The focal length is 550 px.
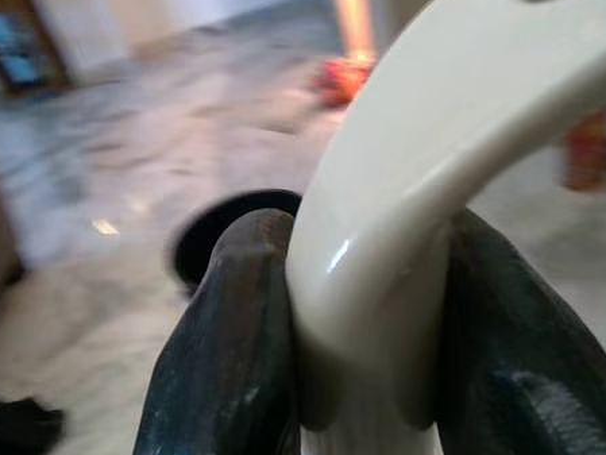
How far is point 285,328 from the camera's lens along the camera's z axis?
0.07m

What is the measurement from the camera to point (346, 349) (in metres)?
0.06

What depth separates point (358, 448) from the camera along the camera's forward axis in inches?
3.04

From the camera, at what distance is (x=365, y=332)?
6.3 cm

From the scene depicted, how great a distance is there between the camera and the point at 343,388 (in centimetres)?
6.8

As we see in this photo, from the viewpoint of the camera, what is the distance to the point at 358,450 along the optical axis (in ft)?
0.25

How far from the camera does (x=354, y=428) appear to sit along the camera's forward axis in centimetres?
7.4

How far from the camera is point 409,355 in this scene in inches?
2.59

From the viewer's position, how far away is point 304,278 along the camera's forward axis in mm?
65
